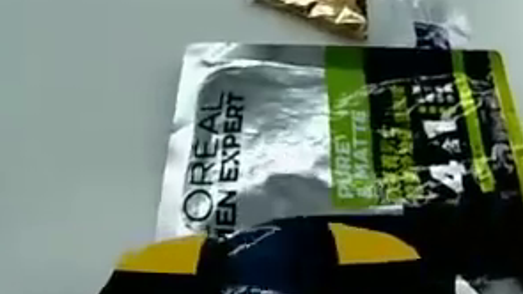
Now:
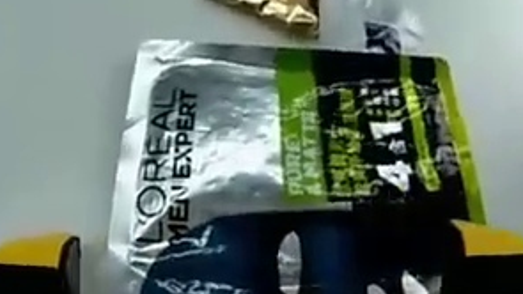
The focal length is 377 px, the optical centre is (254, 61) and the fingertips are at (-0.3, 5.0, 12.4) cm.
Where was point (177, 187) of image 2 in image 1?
[225, 191]
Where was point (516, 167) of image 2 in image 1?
out of view
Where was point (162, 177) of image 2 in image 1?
[209, 181]
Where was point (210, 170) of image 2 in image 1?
[258, 173]
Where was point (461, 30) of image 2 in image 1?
[509, 28]
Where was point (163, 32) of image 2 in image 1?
[210, 36]
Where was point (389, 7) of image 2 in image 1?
[437, 7]
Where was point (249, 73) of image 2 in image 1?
[297, 73]
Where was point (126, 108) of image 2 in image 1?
[173, 112]
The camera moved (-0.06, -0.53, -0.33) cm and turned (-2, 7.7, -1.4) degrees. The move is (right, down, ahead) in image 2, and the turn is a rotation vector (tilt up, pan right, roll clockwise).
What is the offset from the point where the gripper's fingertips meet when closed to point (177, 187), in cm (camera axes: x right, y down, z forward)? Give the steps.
Match in image 1: (225, 191)
Lens distortion: small
With the camera's turn undone = (225, 191) rotated by (2, -7.7, 1.4) degrees = (171, 178)
Parallax in y = 178 − 187 = -9 px, too small to triangulate
Estimated depth ≈ 13.7 cm
Right of the camera ≈ -2.9 cm
Down from the camera ≈ 4.9 cm
From the fingertips = (right, down, depth) − fingertips = (-2.9, 4.9, 13.7) − (-0.3, 5.0, 12.4) = (-2.6, -0.1, 1.3) cm
Between the fingers? maybe
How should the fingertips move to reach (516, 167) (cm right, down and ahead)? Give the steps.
Match in image 1: out of view, so can't triangulate
Estimated depth ≈ 15.5 cm
Right of the camera ≈ 13.6 cm
Down from the camera ≈ 5.5 cm
From the fingertips = (right, down, depth) − fingertips = (13.6, 5.5, 15.5) − (-0.3, 5.0, 12.4) = (13.9, 0.5, 3.1) cm
Between the fingers? no
